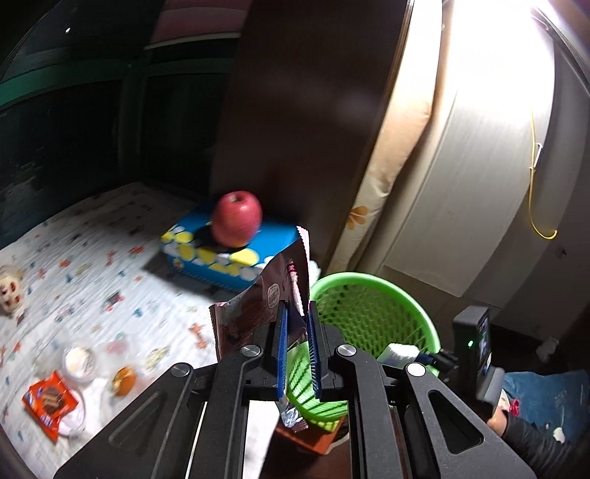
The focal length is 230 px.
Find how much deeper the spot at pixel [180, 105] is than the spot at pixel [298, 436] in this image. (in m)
0.098
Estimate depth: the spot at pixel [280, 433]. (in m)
0.422
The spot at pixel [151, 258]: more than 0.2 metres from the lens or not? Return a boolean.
True
